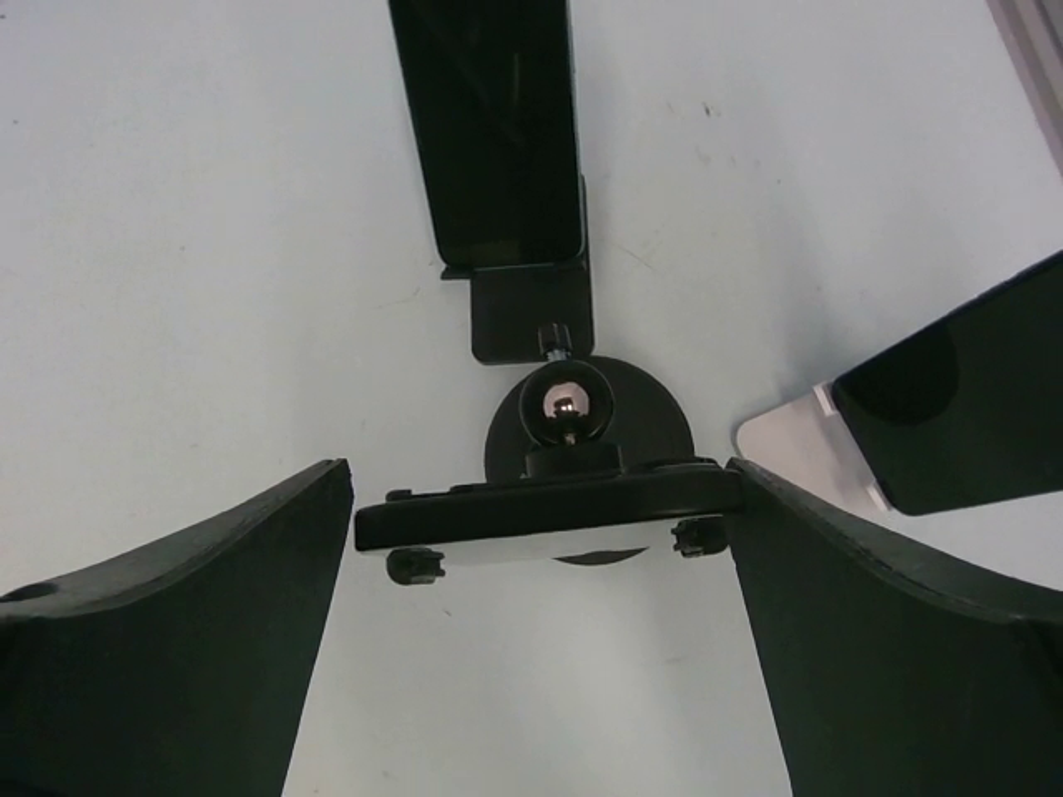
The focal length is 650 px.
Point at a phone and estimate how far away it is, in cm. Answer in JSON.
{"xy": [485, 62], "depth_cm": 26.5}
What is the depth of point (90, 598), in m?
0.07
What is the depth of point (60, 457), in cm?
40.7
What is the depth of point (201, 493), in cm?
39.0
